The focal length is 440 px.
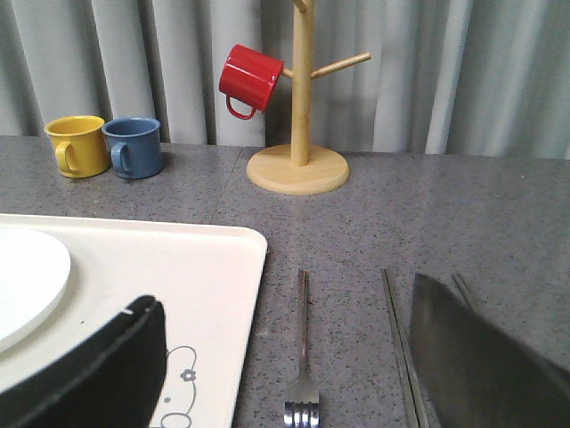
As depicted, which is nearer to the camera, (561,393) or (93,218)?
(561,393)

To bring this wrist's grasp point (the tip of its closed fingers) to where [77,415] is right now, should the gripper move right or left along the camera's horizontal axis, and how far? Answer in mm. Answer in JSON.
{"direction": "left", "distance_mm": 36}

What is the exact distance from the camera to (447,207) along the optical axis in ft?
1.806

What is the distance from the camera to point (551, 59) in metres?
0.635

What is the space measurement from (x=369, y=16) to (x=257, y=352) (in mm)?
491

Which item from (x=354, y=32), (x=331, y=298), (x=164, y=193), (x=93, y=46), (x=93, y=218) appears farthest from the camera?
(x=93, y=46)

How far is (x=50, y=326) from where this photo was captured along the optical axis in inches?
14.66

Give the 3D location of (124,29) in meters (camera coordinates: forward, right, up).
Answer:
(0.653, -0.233, 0.256)

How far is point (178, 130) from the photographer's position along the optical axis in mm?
718

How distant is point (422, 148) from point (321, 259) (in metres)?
0.344

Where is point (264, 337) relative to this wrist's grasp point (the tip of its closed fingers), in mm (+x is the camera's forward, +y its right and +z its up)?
(248, -17, -79)

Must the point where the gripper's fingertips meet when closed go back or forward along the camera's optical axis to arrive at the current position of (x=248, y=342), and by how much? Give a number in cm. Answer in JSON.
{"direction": "forward", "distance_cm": 24.2}

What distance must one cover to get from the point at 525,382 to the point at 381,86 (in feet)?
2.056

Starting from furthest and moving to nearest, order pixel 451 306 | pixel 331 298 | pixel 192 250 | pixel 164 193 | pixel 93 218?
pixel 164 193, pixel 93 218, pixel 192 250, pixel 331 298, pixel 451 306

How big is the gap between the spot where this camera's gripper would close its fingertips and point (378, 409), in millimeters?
232

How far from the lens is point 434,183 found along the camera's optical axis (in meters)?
0.608

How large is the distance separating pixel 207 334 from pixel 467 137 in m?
0.534

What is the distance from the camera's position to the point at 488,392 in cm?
7.9

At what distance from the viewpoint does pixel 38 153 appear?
2.219 ft

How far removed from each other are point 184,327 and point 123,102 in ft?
1.507

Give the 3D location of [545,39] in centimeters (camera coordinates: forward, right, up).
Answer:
(61.8, 36.8, 22.9)

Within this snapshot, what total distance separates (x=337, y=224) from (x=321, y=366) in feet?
0.672

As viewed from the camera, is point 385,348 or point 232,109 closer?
point 385,348

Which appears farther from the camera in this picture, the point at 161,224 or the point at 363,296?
the point at 161,224

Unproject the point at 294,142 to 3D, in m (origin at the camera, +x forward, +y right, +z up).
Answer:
(0.614, 0.017, 0.086)

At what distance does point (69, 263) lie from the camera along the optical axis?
1.359 feet

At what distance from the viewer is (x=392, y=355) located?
35.1 centimetres
